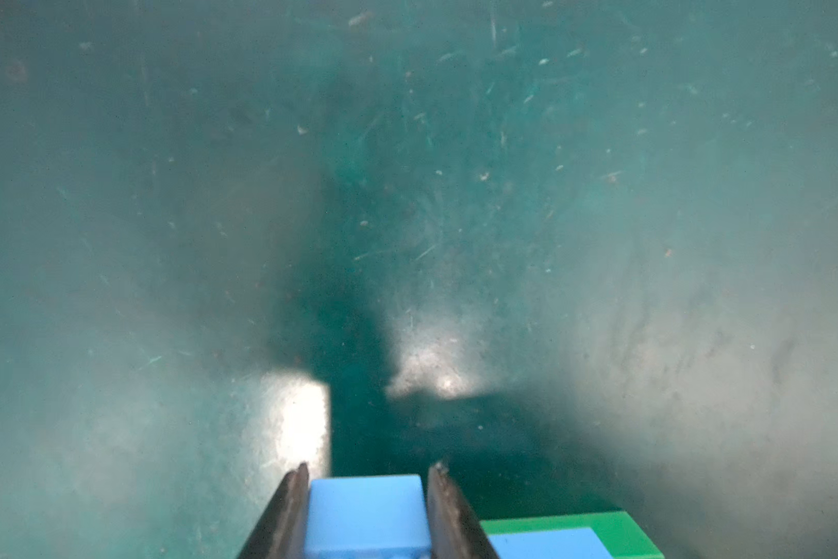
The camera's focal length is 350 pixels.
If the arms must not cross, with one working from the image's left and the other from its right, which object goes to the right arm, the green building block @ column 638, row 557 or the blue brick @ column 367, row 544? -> The green building block.
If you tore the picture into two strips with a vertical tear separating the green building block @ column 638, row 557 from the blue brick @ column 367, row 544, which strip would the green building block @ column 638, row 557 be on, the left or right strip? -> Right.
